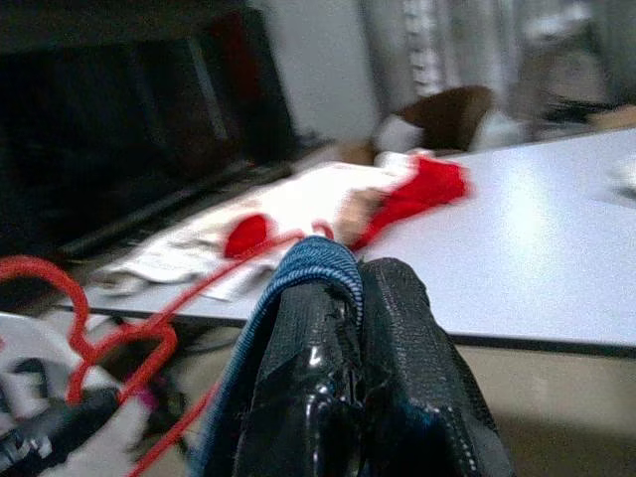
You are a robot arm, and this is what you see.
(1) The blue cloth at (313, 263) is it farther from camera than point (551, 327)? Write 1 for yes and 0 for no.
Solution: 0
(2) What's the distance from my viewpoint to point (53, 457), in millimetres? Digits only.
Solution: 239
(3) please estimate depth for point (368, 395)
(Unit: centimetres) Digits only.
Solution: 6.2
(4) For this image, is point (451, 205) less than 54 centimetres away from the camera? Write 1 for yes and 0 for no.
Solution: 0
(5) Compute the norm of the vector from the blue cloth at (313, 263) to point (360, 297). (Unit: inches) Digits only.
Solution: 0.5
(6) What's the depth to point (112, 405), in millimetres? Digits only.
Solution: 265
